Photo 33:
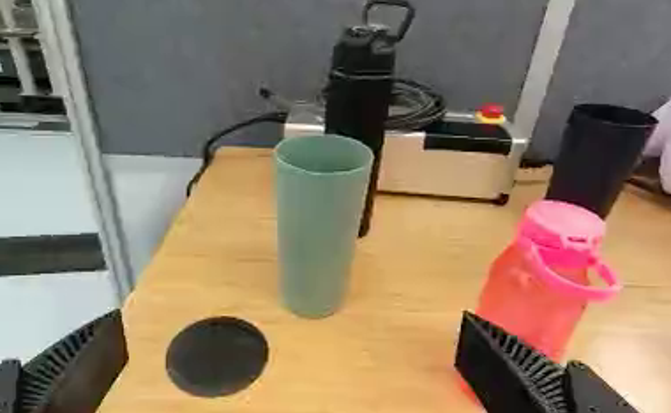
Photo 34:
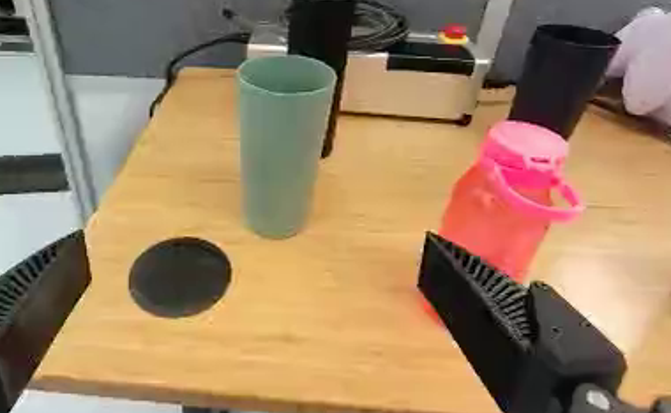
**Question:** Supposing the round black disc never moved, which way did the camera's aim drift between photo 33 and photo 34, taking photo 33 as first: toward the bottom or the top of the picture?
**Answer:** The bottom

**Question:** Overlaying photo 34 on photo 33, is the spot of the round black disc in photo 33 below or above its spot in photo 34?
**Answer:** Below

